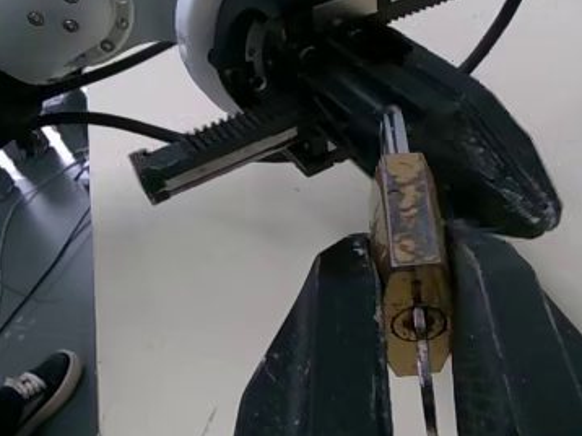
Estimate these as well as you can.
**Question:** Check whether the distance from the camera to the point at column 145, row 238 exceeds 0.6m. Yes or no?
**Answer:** No

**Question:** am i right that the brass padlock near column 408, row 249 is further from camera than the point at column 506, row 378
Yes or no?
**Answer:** Yes

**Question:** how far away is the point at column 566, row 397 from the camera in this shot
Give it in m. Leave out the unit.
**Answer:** 0.062

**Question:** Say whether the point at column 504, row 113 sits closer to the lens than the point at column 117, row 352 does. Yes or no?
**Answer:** Yes

